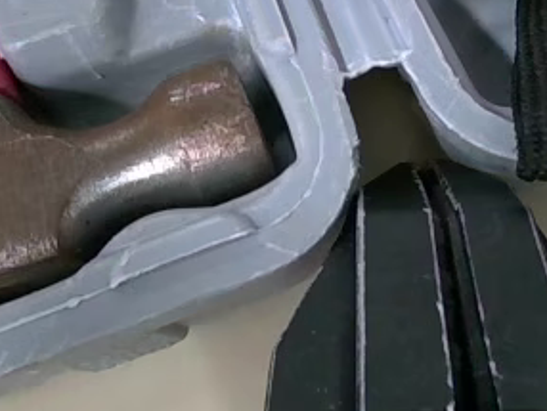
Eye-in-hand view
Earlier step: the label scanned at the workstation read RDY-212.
Depth reading at the spot at <220, 136> in cm? 9.1
What's the distance from my viewpoint to the hammer at <8, 188> in cm? 9.5
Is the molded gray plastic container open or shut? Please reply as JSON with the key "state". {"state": "open"}
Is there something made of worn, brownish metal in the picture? Yes, there is.
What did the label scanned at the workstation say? The scanned label read RDY-212.
Now find how far the spot at <435, 211> is from the spot at <153, 209>. Give it in cm. 3.4
Quick sanity check: the spot at <153, 209> more than 20cm out from the camera? Reply YES or NO. NO.
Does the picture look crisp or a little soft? A little soft and grainy.
